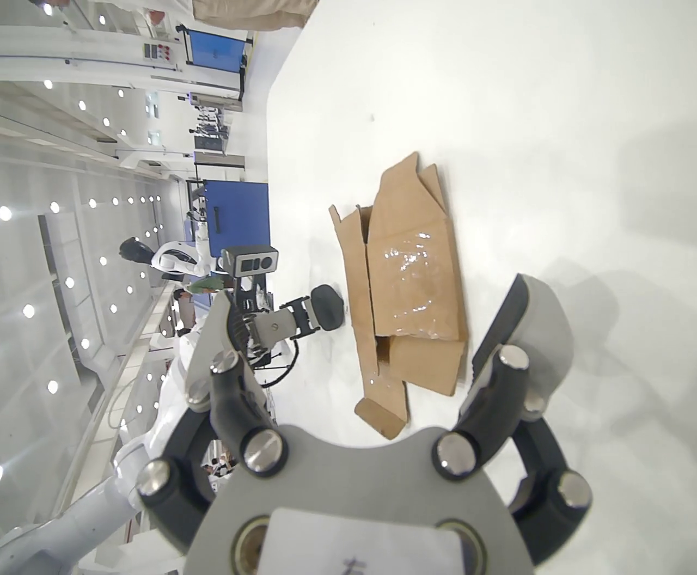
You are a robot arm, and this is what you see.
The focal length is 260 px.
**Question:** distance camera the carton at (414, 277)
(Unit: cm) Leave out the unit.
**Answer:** 19.4

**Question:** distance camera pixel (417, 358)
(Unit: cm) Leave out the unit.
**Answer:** 20.3

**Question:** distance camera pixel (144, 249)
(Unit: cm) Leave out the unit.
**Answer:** 211.2

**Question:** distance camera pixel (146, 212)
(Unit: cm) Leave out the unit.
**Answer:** 564.1

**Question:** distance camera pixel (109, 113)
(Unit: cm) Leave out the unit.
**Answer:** 453.1

